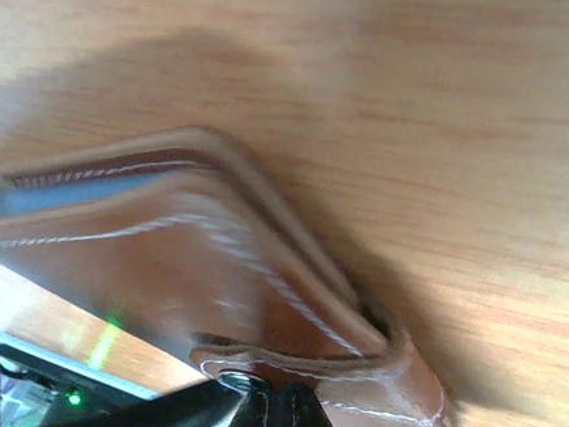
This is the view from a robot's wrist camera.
Between the point at (30,413) and the point at (277,210), the greater distance from the camera belongs to the point at (30,413).
The estimated depth of the point at (359,291) from the camera is nine centimetres.
In this image, the depth of the point at (403,318) is roughly nine centimetres.
Along the camera's viewing axis, the point at (325,189) is six centimetres out.
The camera sees the point at (471,282) at a depth of seven centimetres.
In camera coordinates, the point at (275,253) has a depth of seven centimetres.
Between the point at (277,210) and the point at (30,413), the distance is forty-seven centimetres.
The distance separating the point at (471,282) and the point at (275,253) is roughly three centimetres.
